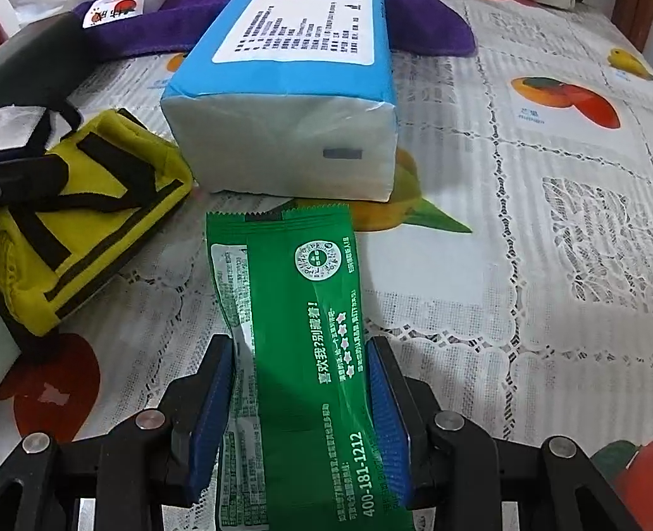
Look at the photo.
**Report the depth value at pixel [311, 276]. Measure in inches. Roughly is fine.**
Its depth is about 5 inches.

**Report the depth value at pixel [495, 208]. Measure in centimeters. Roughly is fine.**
I'd estimate 16 centimeters.

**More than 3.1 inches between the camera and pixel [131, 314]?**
Yes

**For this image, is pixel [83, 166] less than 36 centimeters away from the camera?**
Yes

